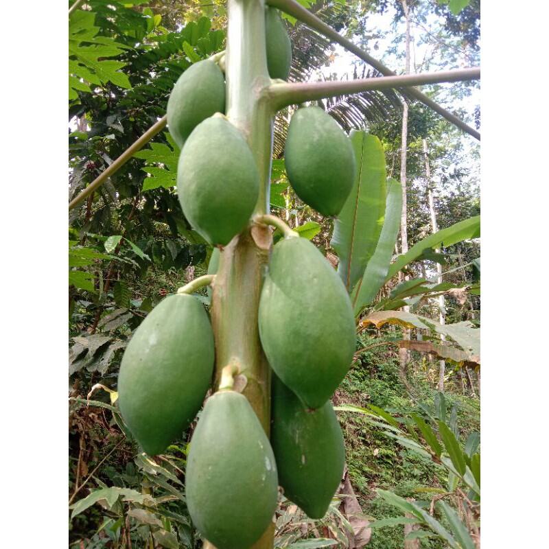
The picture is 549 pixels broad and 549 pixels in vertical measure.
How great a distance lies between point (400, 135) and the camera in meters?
9.25

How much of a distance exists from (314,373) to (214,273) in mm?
227

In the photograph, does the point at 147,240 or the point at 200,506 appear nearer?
the point at 200,506

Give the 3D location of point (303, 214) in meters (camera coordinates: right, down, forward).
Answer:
(0.38, -0.78, 6.34)

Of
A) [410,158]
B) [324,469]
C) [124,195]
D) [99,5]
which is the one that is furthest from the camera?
[410,158]

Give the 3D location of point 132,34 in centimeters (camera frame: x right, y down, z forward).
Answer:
(-67, -113, 231)

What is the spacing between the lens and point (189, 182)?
475 mm

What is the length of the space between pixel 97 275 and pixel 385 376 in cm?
590

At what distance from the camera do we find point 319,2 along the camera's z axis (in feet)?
16.3

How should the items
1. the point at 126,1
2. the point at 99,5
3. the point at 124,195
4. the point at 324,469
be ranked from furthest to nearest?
1. the point at 124,195
2. the point at 99,5
3. the point at 126,1
4. the point at 324,469

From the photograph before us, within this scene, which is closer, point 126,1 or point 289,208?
point 126,1

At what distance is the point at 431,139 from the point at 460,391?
503 cm

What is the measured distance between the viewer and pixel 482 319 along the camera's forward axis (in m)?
0.94

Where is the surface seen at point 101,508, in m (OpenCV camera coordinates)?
(-0.76, 1.03, 2.15)

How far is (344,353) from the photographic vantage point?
1.47 feet

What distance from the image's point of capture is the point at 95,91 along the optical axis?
2445 mm

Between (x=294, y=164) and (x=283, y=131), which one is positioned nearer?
(x=294, y=164)

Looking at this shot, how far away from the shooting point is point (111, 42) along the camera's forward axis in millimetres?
1327

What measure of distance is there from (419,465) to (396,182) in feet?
16.2

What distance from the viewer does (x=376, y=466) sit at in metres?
5.57

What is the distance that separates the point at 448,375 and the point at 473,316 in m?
2.10

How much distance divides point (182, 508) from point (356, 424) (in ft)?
12.6

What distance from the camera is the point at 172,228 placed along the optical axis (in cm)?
246
